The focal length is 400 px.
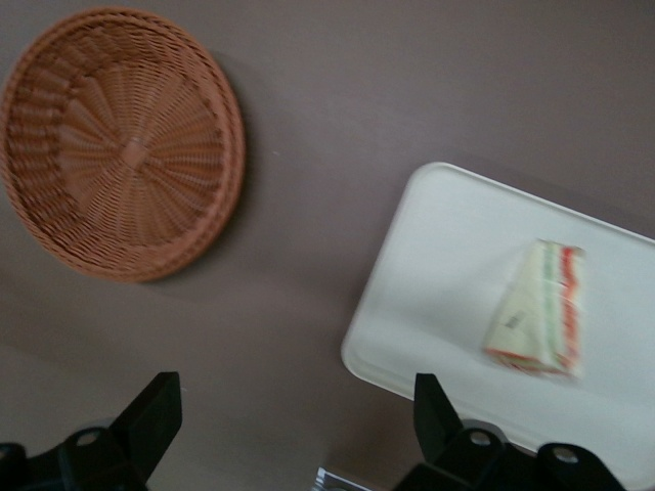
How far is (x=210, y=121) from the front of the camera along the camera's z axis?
45.2cm

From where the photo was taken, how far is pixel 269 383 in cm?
49.7

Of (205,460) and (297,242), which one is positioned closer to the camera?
(297,242)

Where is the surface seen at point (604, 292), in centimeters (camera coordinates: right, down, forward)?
(29.1, 4.4, 41.9)

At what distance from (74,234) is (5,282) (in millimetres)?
162

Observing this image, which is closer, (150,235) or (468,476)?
(468,476)

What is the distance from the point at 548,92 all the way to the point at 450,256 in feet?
0.64

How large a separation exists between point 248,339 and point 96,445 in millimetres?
400

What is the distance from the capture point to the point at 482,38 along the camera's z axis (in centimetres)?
40.8

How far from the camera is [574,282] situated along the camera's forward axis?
39.7cm

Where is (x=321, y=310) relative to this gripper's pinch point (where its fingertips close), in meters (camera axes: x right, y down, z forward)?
(0.002, 0.019, 0.311)

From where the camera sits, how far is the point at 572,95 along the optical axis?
0.40 metres

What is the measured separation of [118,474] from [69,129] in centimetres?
52.1

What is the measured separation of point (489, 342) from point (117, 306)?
18.28 inches

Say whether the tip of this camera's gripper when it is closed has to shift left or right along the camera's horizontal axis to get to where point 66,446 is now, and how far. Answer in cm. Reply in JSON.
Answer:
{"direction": "left", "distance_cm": 5.5}

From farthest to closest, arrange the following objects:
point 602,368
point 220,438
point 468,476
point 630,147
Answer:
point 220,438 > point 602,368 > point 630,147 > point 468,476

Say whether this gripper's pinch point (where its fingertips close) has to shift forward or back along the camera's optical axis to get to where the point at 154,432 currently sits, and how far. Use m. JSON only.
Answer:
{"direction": "back", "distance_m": 0.038}

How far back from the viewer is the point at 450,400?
0.46 meters

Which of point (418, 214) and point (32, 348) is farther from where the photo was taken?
point (32, 348)

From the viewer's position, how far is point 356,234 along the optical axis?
0.46m

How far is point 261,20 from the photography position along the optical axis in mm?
441

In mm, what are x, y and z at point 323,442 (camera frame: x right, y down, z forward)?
(-8, 241, 497)

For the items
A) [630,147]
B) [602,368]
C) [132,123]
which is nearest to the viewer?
[630,147]

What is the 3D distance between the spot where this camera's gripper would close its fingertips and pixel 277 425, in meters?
0.38

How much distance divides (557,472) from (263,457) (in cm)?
49.6

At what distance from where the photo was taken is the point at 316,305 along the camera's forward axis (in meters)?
0.47

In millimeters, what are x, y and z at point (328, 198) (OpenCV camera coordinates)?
(-3, -59, 455)
